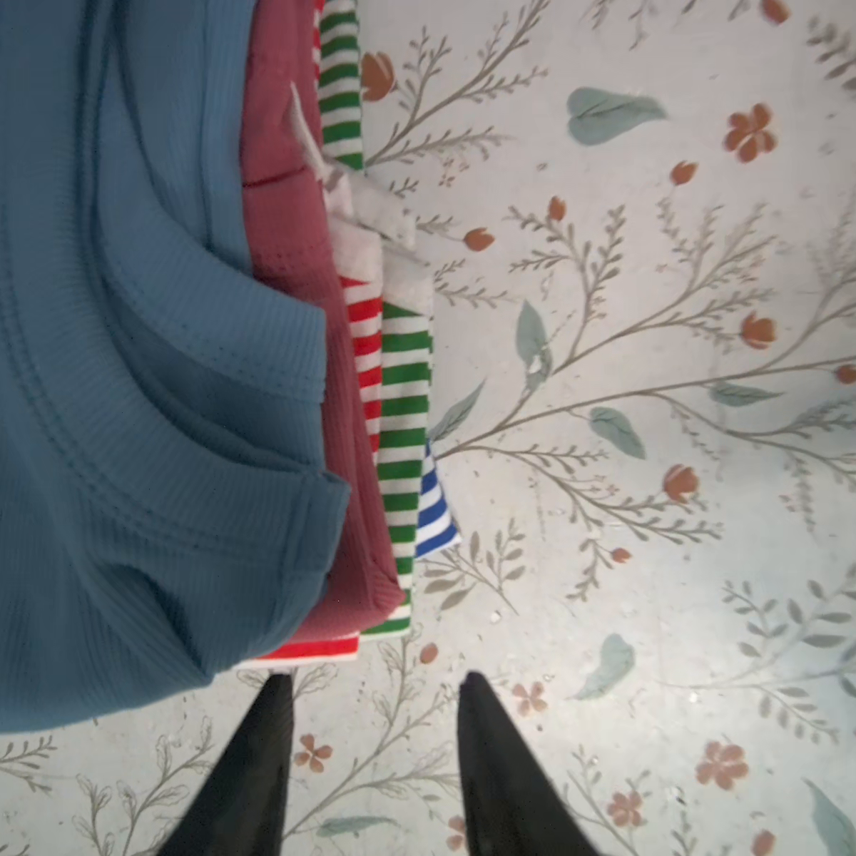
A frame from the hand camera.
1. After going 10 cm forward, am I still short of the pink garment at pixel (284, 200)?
nope
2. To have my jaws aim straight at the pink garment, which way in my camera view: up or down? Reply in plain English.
Head up to aim at the pink garment.
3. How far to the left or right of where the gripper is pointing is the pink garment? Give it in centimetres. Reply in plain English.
2.1 cm to the left.
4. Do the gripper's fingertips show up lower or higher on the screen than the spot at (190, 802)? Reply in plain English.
In the camera image, the gripper's fingertips appear higher than the spot at (190, 802).
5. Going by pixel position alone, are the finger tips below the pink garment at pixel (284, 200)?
Yep.
